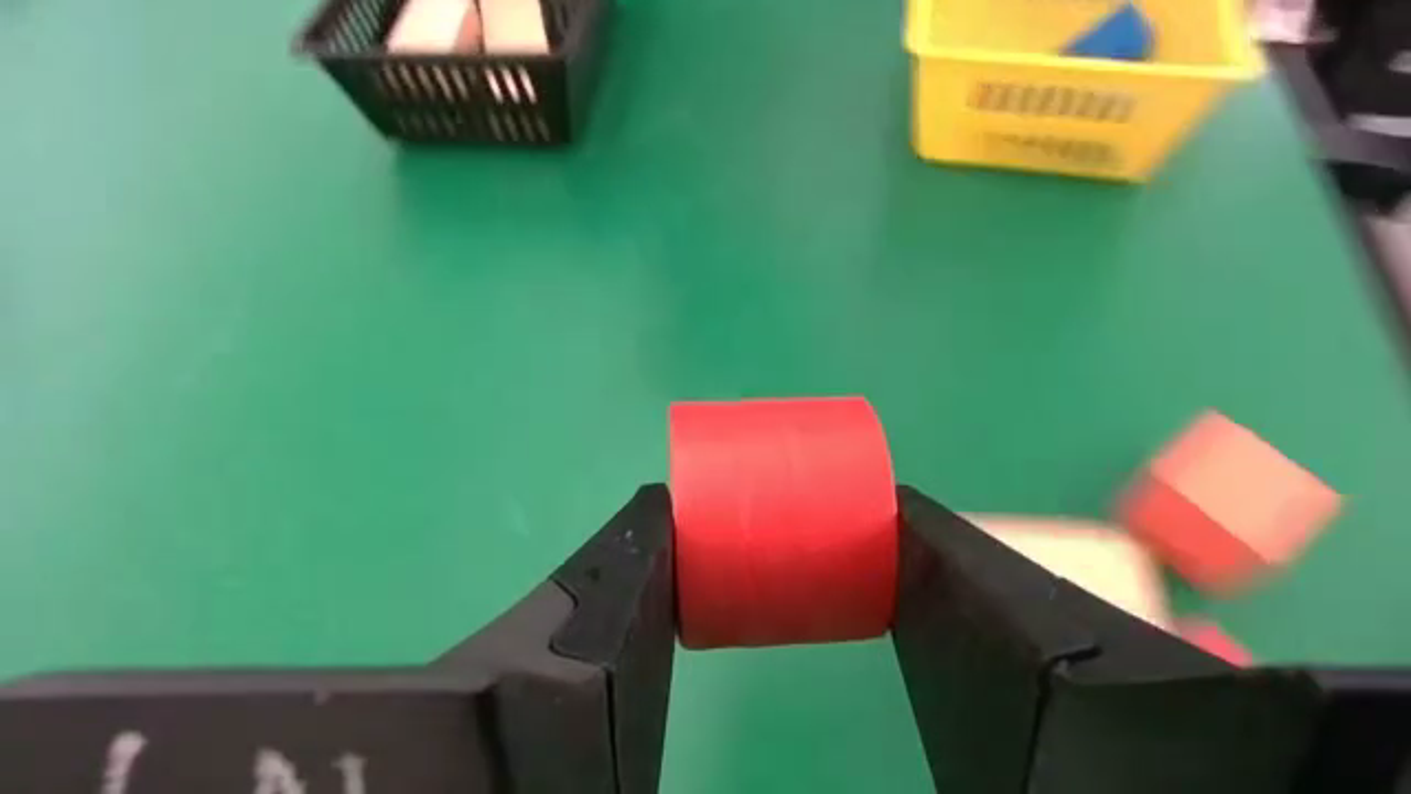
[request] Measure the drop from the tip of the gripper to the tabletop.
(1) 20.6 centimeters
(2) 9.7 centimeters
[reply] 2
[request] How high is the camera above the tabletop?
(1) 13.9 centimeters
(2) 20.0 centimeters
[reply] 2
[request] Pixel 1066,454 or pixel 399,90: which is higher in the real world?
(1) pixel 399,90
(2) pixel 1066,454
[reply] 1
